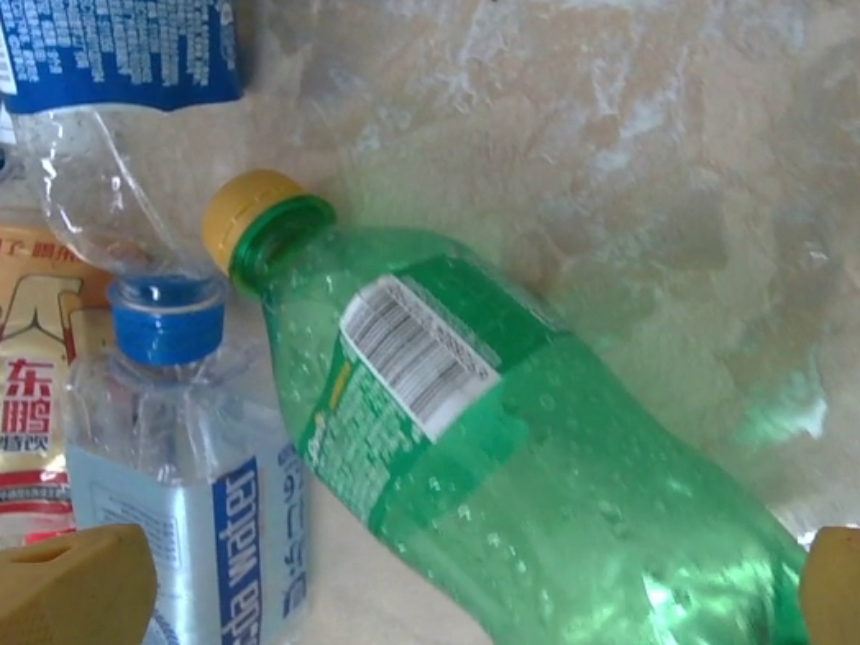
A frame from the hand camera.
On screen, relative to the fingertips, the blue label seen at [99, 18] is higher.
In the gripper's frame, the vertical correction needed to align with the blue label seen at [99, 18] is 7 cm up.
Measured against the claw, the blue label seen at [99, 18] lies left.
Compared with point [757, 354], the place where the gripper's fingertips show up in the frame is lower.
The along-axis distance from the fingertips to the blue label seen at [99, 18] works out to 7 cm.
